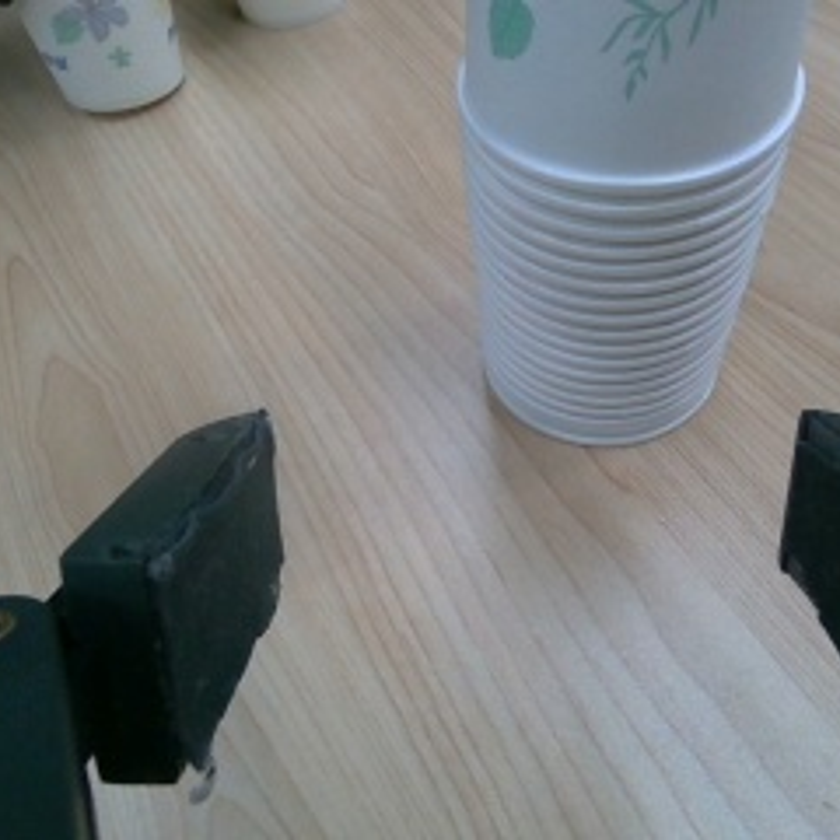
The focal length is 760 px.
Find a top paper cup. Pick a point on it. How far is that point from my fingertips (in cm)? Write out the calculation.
Where the fingertips would meet: pixel (531, 463), depth ≈ 11.2 cm
Top paper cup: pixel (628, 89), depth ≈ 13.0 cm
Forward = object depth − fingertip depth = 13.0 − 11.2 = 1.8 cm
Right of the fingertips ≈ 1.8 cm
Down from the fingertips ≈ -6.3 cm
Straight-line distance = √(forward² + right² + down²) = √(1.8² + 1.8² + (-6.3)²) = 6.8 cm
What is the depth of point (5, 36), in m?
0.375
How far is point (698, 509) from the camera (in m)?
0.208
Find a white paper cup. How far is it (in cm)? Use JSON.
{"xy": [103, 40], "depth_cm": 30.5}
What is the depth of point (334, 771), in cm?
17.8
